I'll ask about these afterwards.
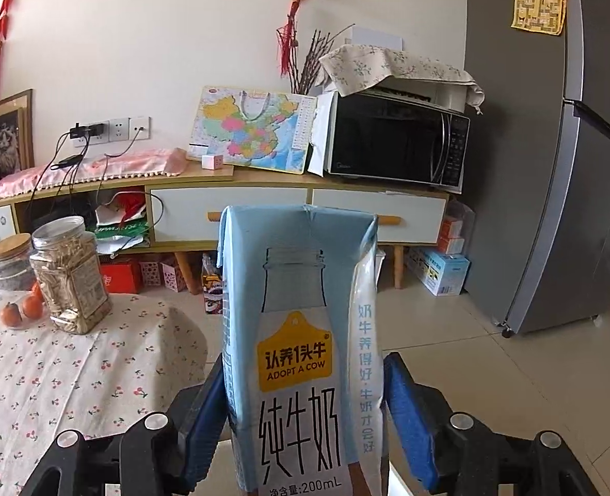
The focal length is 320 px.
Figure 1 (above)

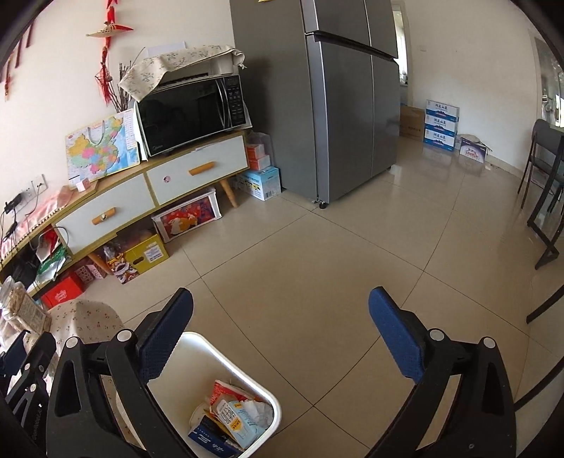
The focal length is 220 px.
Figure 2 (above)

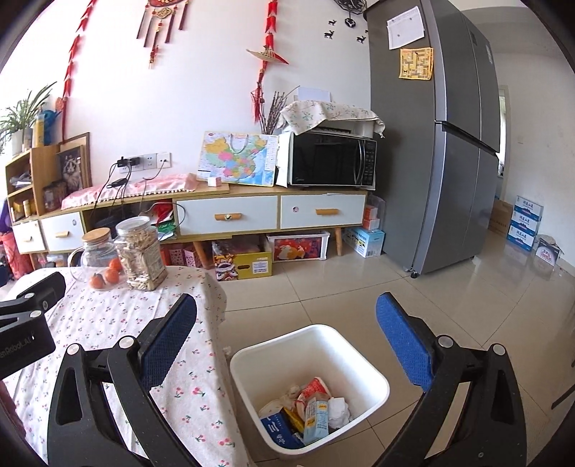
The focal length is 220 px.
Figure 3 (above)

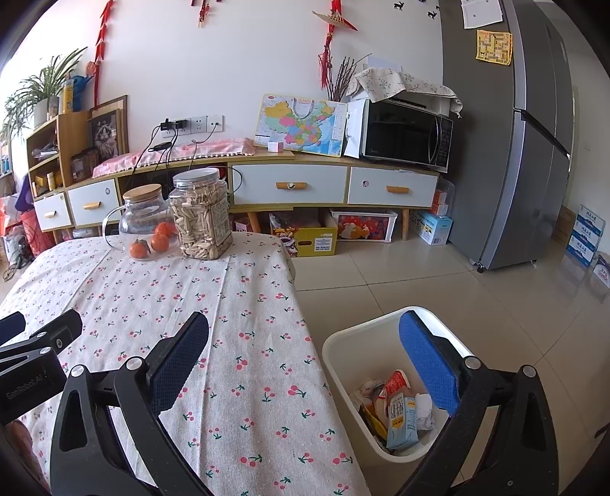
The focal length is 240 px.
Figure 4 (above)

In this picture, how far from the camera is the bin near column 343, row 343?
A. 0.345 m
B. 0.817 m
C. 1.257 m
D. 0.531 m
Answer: A
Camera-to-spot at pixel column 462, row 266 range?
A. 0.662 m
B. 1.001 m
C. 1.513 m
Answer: B
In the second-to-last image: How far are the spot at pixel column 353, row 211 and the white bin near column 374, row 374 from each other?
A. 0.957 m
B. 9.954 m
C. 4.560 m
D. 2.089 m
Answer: A
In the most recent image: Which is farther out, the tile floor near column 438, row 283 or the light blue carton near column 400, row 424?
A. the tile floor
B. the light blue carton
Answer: A
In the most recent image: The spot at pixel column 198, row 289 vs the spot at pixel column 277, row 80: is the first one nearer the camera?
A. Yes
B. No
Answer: A
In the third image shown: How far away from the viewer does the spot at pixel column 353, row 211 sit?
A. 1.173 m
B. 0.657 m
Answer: A
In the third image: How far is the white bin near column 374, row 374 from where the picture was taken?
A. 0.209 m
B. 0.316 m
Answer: B
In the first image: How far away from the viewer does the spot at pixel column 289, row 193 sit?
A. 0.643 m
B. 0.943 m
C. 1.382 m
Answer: B
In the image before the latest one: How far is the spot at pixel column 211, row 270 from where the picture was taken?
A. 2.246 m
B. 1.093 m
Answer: B
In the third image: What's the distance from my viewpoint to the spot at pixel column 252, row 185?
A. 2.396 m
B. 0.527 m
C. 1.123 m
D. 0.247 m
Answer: C
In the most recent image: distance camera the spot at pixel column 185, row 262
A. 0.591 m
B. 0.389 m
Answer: B
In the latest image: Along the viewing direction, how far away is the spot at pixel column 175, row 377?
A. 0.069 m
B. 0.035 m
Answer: A
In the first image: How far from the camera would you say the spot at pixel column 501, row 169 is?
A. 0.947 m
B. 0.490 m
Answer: A
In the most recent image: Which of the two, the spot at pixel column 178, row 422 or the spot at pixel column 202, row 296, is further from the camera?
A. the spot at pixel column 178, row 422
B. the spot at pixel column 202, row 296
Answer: B
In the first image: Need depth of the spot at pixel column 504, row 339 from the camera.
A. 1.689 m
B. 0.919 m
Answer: B
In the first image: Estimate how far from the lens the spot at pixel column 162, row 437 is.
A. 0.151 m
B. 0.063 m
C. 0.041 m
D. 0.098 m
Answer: B
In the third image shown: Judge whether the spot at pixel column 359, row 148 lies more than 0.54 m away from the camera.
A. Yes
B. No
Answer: A
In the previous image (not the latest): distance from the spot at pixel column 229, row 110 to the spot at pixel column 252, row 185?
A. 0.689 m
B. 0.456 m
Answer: B
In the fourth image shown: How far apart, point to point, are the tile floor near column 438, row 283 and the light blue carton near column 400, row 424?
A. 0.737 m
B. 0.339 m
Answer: A
